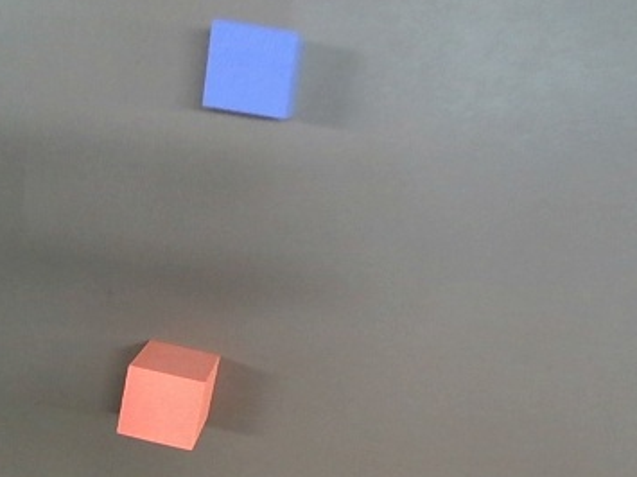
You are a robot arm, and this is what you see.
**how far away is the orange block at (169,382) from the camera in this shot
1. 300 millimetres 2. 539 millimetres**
2.

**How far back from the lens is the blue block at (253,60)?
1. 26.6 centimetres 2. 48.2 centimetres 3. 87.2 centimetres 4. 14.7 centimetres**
2.

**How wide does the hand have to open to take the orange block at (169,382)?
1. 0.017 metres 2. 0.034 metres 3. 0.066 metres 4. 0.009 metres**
3.

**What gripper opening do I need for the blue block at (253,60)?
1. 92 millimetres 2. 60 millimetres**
2.

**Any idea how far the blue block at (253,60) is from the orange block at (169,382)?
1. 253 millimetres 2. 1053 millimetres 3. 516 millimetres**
1.

